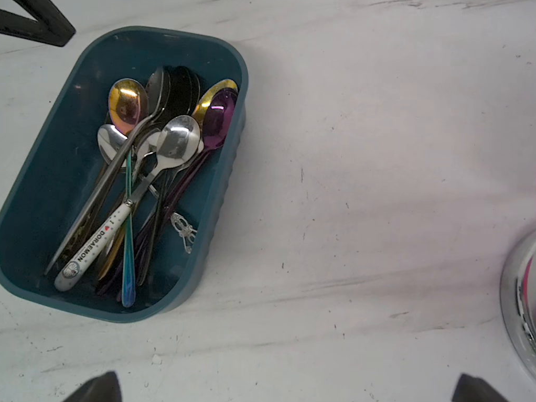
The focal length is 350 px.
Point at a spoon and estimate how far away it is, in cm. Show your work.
Position in the image: (126, 98)
Opposite edges: (128, 78), (128, 132)
Size in the image = 132 - 78 = 54 px
True size ≈ 5.0 cm
Depth = focal length × true size / size in the image = 350 × 5.0 / 54 = 32.4 cm
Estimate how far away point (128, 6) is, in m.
0.44
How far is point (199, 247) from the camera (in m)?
0.26
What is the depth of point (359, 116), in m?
0.37
